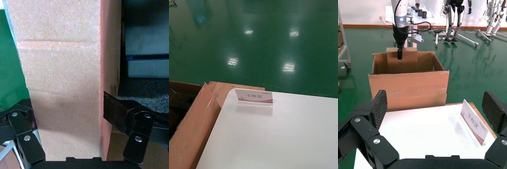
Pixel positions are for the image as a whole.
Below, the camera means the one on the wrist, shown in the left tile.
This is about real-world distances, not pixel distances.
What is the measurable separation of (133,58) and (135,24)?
0.07 meters

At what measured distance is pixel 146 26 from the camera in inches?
12.57

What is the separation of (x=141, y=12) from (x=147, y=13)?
10mm

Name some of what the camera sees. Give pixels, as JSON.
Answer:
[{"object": "small cardboard box", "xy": [64, 88]}]

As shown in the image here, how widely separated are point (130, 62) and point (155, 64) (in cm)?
4.5

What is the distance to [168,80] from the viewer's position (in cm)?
32.4

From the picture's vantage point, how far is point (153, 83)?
1.053ft

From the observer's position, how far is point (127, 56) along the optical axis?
34.6cm

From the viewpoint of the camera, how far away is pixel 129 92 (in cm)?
31.1

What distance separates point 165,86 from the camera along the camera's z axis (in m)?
0.31

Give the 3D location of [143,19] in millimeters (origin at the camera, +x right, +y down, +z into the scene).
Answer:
(109, -123, 316)

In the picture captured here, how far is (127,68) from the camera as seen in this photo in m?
0.34

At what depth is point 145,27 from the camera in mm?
320

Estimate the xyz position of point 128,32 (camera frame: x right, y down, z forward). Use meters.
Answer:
(0.086, -0.104, 0.331)
